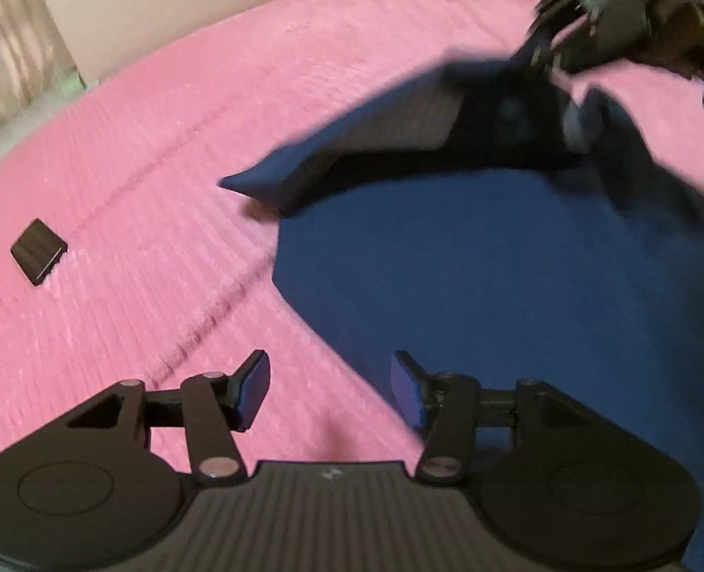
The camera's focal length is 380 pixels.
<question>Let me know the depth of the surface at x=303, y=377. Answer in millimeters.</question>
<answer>278 millimeters</answer>
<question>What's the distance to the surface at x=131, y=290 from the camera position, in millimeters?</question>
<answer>352 millimeters</answer>
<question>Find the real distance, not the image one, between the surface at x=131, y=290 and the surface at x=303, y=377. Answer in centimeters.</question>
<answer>21.7 centimeters</answer>
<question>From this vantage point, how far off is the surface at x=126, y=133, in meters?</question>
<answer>0.571 meters</answer>
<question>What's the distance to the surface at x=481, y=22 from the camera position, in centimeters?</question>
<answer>63.5 centimeters</answer>
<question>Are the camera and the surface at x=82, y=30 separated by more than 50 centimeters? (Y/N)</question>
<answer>Y</answer>
